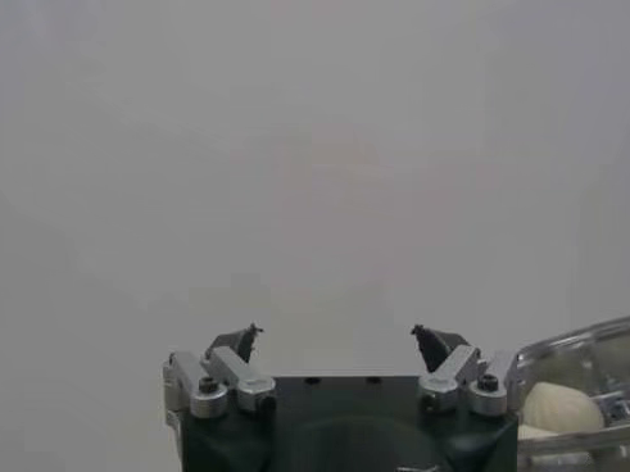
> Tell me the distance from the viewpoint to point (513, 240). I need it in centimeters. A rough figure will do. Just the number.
71
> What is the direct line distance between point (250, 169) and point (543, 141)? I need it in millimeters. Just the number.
528
